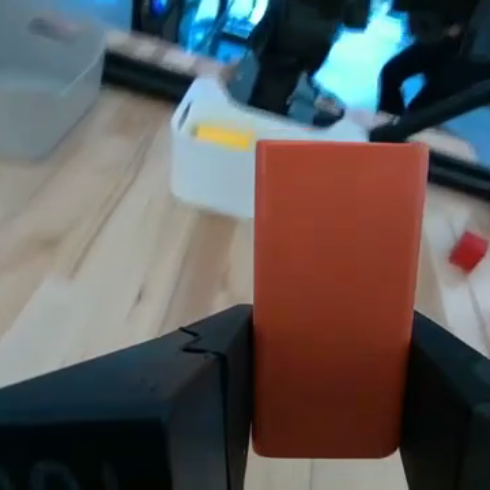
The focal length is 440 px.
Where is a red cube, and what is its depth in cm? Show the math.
Location: (470, 249)
Edges: (459, 267), (478, 236)
Size in pixels = sqrt((478 - 459)^2 + (267 - 236)^2) = 36 px
Actual size ≈ 4.2 cm
Depth = focal length * actual size / size in pixels = 440 * 4.2 / 36 = 51.3 cm
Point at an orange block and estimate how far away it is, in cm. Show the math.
Location: (340, 189)
Edges: (337, 456), (342, 143)
Size in pixels = sqrt((342 - 337)^2 + (456 - 143)^2) = 313 px
Actual size ≈ 6.4 cm
Depth = focal length * actual size / size in pixels = 440 * 6.4 / 313 = 9.0 cm
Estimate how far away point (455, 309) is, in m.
0.453
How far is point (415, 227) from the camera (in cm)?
8.4
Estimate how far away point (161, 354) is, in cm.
6.6
